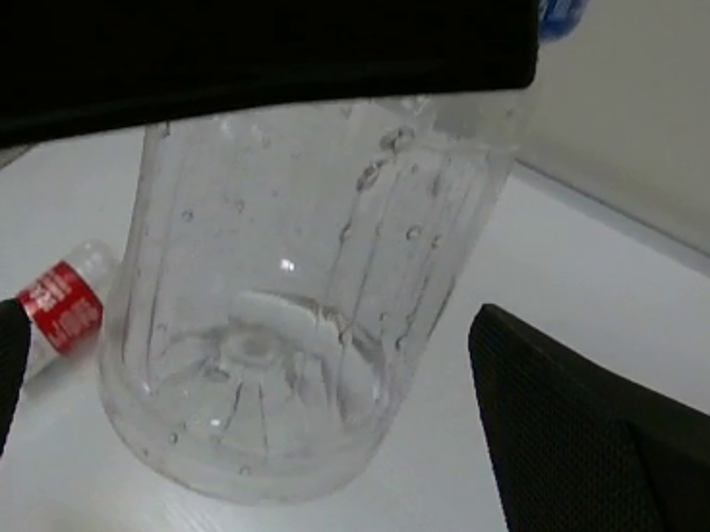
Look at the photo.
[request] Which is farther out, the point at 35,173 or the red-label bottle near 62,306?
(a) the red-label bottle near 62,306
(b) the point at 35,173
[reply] b
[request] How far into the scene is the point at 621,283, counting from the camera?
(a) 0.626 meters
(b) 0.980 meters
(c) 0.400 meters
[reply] a
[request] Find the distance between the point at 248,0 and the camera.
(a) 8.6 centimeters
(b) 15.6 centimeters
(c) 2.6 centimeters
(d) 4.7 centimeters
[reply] a
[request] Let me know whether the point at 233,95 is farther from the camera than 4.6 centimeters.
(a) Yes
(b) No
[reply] a
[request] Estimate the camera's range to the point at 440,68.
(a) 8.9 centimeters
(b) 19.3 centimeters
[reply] a
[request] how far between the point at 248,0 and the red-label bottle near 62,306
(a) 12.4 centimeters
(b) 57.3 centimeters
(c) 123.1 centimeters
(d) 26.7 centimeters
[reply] b
